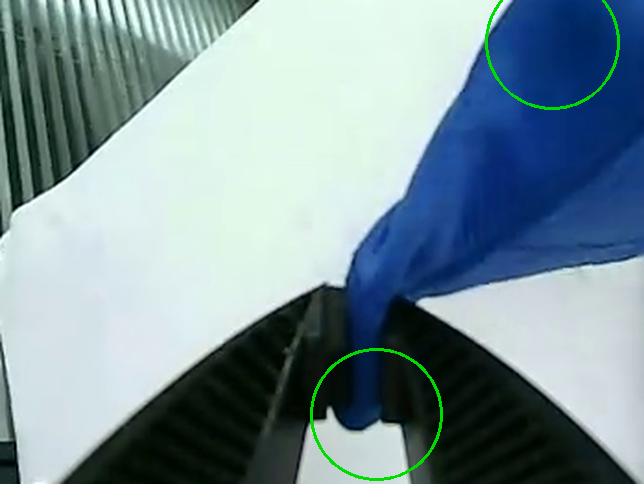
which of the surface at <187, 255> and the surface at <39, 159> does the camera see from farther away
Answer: the surface at <39, 159>
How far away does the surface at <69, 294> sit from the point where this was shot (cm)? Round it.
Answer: 64 cm
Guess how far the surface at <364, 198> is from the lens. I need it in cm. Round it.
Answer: 47 cm
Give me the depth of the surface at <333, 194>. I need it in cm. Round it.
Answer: 49 cm
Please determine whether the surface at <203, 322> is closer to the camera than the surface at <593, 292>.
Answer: nope
